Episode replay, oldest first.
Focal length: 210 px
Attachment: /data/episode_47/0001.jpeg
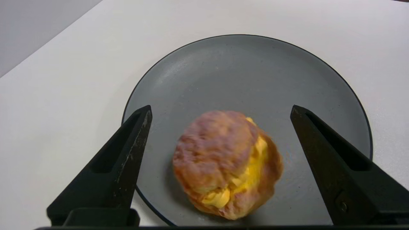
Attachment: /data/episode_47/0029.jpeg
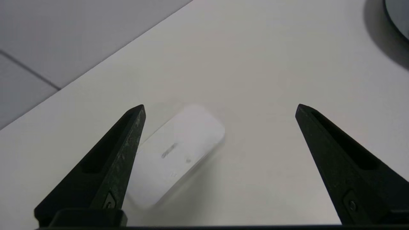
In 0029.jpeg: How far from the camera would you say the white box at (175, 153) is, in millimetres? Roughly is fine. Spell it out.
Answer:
two hundred thirty-seven millimetres
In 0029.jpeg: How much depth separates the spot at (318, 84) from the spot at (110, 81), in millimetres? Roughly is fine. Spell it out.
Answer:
forty-five millimetres
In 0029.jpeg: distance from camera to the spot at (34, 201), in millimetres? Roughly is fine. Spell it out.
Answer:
two hundred sixty-five millimetres
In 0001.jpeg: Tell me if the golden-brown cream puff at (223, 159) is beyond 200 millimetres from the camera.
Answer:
no
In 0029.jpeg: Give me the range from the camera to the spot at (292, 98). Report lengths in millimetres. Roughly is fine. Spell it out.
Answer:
two hundred seventy-five millimetres
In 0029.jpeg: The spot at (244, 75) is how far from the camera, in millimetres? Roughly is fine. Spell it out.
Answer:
two hundred ninety-seven millimetres
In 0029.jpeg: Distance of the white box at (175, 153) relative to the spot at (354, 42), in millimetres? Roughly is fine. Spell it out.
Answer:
two hundred ninety-six millimetres
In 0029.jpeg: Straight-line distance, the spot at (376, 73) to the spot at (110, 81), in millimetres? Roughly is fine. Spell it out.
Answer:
three hundred eighty-one millimetres
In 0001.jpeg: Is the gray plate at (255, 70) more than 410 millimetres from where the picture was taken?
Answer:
no
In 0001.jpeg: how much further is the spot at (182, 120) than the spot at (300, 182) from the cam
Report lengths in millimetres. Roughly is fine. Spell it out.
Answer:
forty-two millimetres
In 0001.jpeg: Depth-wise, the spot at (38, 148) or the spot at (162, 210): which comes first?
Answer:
the spot at (162, 210)
